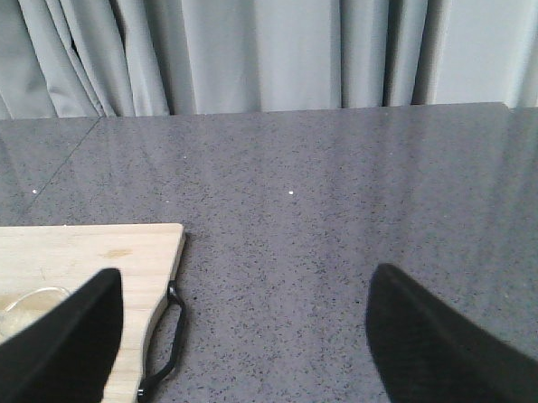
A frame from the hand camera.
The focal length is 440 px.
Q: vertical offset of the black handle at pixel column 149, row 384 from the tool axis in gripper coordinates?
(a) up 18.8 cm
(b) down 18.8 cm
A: b
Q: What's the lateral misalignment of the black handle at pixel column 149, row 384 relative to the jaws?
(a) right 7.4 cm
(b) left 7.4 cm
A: b
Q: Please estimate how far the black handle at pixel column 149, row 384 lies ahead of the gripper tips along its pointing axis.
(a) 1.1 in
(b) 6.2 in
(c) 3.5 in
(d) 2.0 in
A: b
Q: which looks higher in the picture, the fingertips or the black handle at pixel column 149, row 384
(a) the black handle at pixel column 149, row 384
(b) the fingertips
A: b
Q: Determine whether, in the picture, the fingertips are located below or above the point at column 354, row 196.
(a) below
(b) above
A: a
